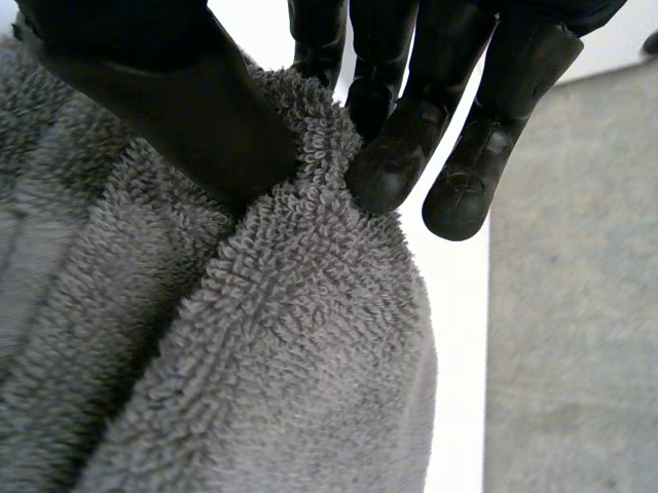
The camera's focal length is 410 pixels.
What is the distance between the spot at (576, 433) and the spot at (637, 261), measured point to point?
A: 263 millimeters
B: 414 millimeters
C: 651 millimeters
-> A: 263 millimeters
Which lies at a shorter distance from the camera: the spot at (443, 391) or the spot at (576, 433)?
A: the spot at (576, 433)
B: the spot at (443, 391)
-> B: the spot at (443, 391)
Measure the spot at (443, 391) to the spot at (519, 268), straight line.
A: 632 millimeters
B: 313 millimeters
-> B: 313 millimeters
